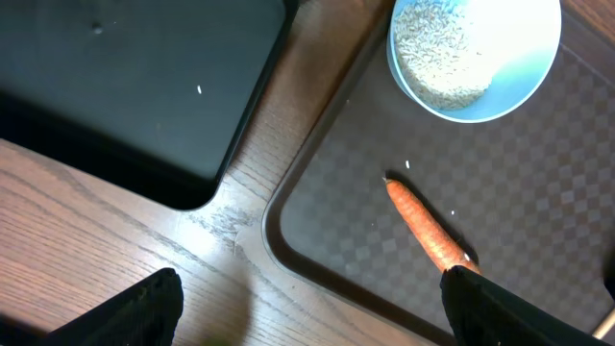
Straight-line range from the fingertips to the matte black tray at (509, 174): 260 mm.
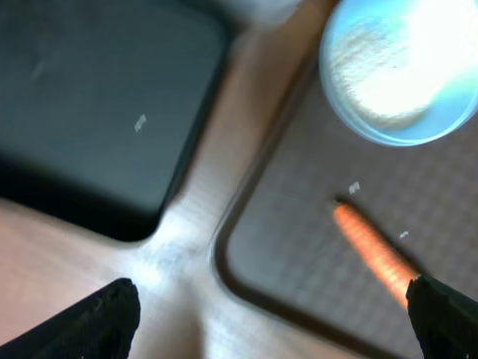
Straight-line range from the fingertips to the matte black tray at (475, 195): 268 mm.
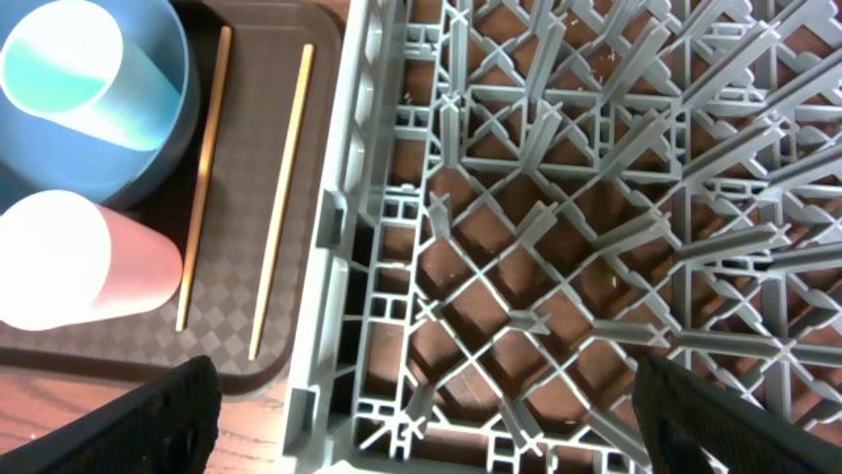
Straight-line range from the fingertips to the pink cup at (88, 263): 222 mm.
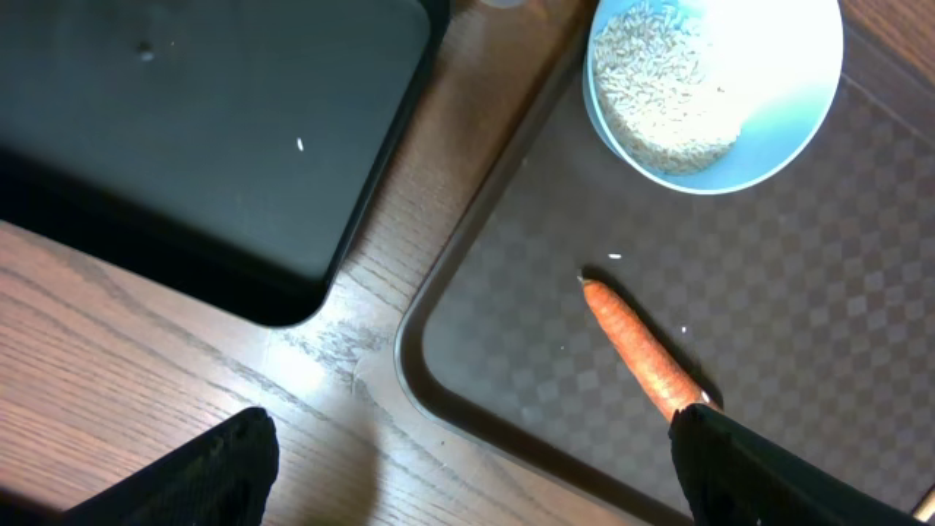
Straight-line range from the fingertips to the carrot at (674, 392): 208 mm.
